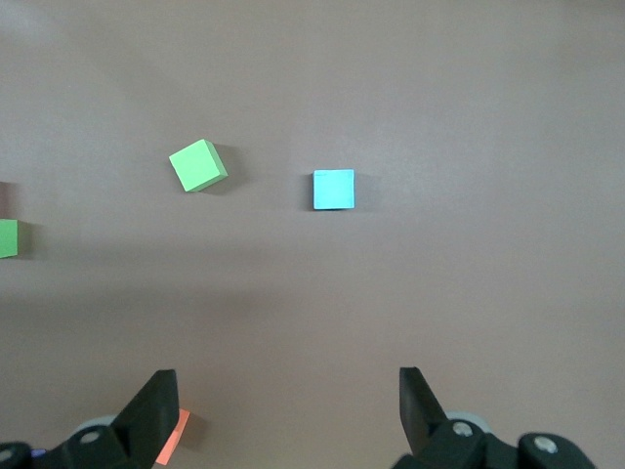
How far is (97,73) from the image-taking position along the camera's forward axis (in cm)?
61.8

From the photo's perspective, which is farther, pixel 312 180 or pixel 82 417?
pixel 82 417

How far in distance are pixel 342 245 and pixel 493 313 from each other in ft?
0.948

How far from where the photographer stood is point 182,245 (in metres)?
0.647

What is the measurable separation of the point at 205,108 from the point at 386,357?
52.4 cm

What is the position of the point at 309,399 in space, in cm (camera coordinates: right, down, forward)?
(-1.1, 29.1, 67.2)

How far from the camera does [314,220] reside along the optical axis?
641 millimetres

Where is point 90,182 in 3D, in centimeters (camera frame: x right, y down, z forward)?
(-38.2, -9.1, 63.7)

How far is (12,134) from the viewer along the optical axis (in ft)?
2.067

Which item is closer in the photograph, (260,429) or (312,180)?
(312,180)

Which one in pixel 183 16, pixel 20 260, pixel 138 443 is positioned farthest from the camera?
pixel 20 260

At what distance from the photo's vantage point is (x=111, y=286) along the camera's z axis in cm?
65.4

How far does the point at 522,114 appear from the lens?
0.618m

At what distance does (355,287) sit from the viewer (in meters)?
0.652

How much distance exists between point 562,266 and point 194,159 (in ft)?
2.082

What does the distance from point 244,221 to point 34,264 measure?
14.82 inches

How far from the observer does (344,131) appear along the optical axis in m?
0.625

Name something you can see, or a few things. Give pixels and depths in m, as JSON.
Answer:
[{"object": "green block", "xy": [198, 165], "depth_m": 0.575}, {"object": "light blue block", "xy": [334, 189], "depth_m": 0.579}]
